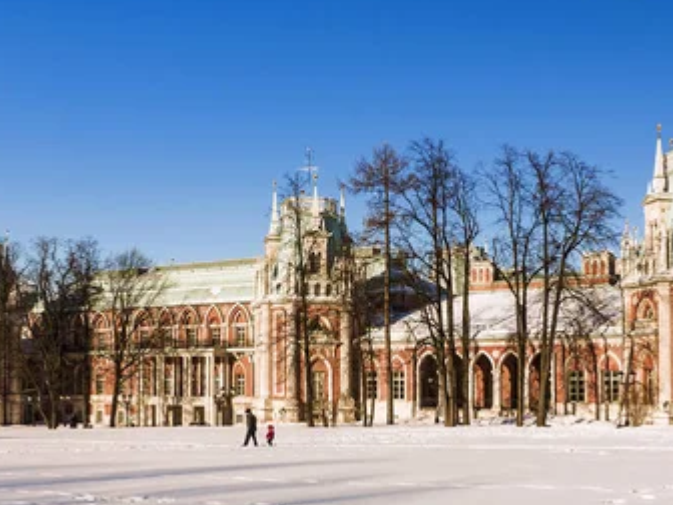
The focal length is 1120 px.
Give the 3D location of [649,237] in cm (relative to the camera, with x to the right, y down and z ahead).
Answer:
(1599, -76, 5740)

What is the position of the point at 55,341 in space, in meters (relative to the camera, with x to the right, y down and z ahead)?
(-16.06, 5.09, 63.98)

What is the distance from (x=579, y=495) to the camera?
18.2m

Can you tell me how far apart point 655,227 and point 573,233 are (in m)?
12.4

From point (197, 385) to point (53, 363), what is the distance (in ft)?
59.3

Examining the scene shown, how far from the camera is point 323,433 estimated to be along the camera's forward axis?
42.9 metres

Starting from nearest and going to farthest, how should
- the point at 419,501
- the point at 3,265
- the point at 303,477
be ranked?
the point at 419,501 < the point at 303,477 < the point at 3,265

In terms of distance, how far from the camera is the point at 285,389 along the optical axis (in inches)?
2509

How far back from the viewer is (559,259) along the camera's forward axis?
47.2m

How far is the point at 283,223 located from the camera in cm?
6554

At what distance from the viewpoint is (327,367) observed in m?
64.9

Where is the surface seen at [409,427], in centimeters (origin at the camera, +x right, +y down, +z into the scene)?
(305, 731, 4668)

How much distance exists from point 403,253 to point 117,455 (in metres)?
21.7

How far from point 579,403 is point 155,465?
43585mm

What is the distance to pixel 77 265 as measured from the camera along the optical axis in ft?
213

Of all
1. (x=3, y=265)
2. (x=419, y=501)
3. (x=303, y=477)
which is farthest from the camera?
(x=3, y=265)

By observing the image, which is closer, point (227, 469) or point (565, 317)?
point (227, 469)

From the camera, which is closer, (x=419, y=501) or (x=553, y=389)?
(x=419, y=501)

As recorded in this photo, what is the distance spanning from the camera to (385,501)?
17.1 metres

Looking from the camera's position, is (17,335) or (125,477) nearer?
(125,477)

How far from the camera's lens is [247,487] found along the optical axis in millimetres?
19601

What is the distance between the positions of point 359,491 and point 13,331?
5433cm

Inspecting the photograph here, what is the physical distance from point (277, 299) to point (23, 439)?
23438mm
